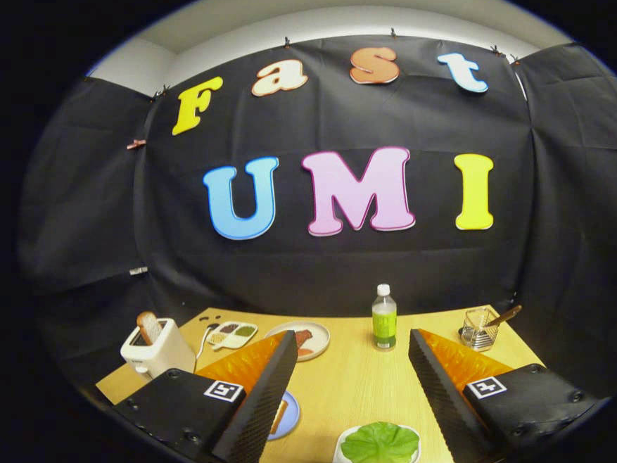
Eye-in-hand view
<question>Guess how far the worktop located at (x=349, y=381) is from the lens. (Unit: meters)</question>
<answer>0.405 m.</answer>
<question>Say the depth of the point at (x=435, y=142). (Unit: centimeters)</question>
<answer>66.8 cm.</answer>
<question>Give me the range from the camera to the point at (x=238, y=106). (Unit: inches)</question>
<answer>32.4 in.</answer>
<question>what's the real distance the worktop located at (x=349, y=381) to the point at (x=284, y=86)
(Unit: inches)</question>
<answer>45.4 in.</answer>
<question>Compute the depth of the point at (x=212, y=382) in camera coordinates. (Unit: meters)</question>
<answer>0.070 m.</answer>
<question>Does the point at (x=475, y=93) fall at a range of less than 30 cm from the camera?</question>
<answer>No.</answer>
